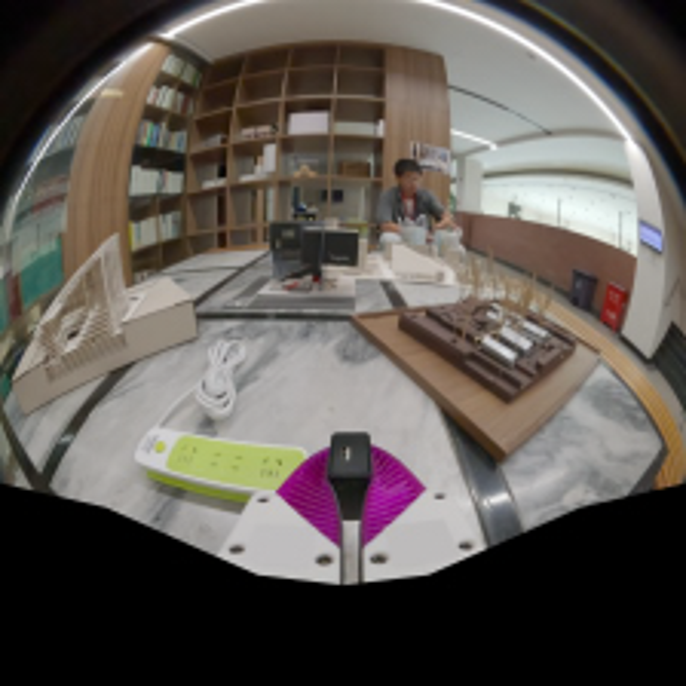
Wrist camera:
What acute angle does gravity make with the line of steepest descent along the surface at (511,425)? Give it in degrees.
around 90 degrees
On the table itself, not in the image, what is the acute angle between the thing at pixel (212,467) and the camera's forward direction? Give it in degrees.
around 88 degrees
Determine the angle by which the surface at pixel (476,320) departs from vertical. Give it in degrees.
around 88 degrees
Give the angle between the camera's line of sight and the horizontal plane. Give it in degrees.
around 28 degrees
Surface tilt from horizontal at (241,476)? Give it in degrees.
around 1 degree
